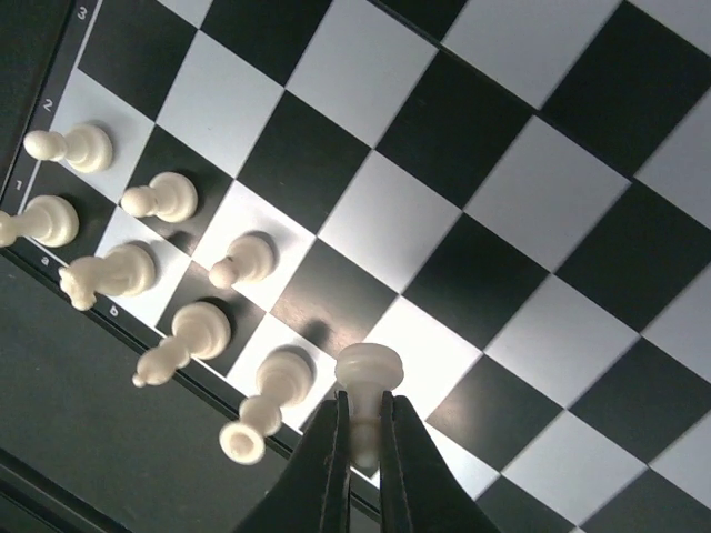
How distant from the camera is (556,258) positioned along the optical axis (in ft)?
0.407

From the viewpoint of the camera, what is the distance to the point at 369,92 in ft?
0.402

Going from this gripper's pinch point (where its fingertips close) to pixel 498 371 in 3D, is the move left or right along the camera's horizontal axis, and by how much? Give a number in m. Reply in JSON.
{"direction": "right", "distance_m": 0.043}

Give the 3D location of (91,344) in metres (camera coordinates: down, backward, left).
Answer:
(0.033, -0.182, 0.110)

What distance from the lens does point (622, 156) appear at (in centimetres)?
11.4

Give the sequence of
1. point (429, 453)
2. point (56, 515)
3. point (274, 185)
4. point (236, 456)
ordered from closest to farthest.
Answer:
1. point (429, 453)
2. point (236, 456)
3. point (274, 185)
4. point (56, 515)

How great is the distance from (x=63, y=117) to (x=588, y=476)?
208 mm

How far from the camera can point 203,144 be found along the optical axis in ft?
0.445

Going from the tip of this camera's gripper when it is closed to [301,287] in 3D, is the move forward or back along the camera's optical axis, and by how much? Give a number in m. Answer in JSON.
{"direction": "forward", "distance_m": 0.045}

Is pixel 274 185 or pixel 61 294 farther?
pixel 61 294

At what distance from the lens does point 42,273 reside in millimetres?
160

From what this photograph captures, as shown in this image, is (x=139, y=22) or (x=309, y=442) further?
(x=139, y=22)

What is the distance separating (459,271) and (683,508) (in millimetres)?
104

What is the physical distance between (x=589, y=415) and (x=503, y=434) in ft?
0.087

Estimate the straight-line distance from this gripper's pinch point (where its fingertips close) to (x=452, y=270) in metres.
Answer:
0.055

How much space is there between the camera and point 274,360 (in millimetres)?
146

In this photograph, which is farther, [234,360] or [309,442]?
[234,360]

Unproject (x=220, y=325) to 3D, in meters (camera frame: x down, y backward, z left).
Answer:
(0.019, -0.144, 0.043)

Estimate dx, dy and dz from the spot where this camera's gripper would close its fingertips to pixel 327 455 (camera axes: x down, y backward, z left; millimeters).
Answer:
(-5, 30, 6)

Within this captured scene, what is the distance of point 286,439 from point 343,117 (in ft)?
0.369

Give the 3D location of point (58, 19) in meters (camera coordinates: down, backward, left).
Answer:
(-0.078, -0.135, 0.092)

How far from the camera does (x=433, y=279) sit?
0.132 meters

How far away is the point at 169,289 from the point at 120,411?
77 mm

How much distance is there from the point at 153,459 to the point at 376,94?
0.178 meters

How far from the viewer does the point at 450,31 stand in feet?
0.377

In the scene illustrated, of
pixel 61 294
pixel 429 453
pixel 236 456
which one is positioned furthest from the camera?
pixel 61 294

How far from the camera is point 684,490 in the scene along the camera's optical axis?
0.134 meters
